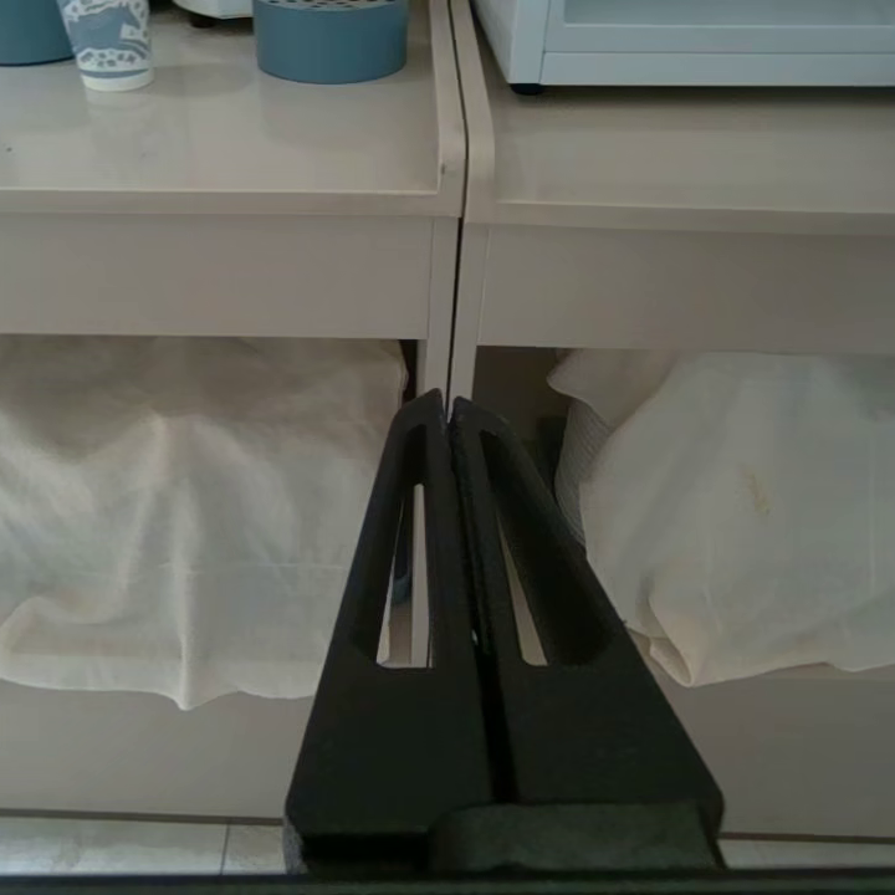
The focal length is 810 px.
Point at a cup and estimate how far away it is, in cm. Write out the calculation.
Pixel: (108, 45)
Opposite edges: (71, 47), (151, 42)
Span in the image = sqrt((151 - 71)^2 + (47 - 42)^2) = 80 px
Actual span: about 5.4 cm
Distance = focal length * actual span / span in the image = 810 * 5.4 / 80 = 54.7 cm
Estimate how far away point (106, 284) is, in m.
0.502
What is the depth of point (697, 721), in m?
0.845
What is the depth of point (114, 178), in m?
0.470
